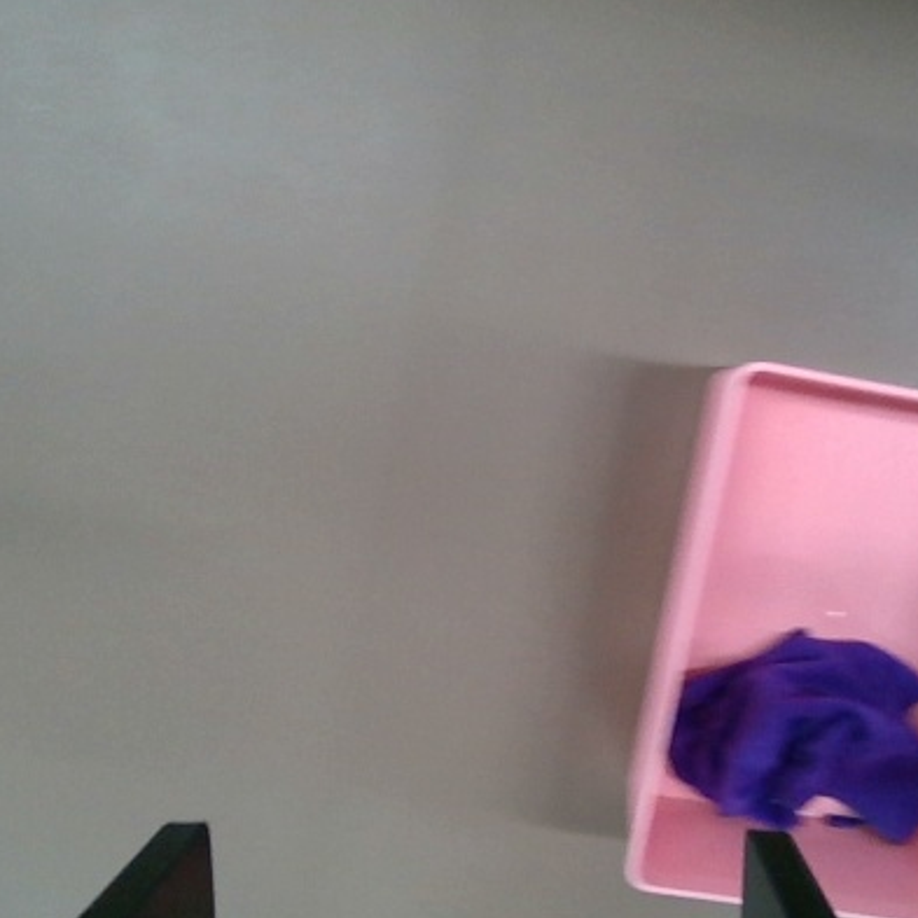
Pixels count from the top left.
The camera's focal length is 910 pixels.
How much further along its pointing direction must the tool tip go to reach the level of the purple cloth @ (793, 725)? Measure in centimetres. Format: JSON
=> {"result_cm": 39.1}
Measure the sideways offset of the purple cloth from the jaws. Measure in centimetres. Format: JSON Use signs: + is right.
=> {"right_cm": 16.9}
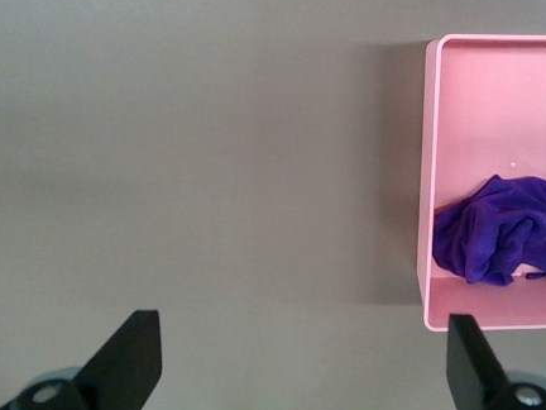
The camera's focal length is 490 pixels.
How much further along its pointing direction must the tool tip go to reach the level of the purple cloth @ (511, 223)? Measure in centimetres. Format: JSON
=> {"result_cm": 38.8}
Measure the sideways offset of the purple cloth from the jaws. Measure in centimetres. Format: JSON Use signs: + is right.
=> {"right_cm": 20.9}
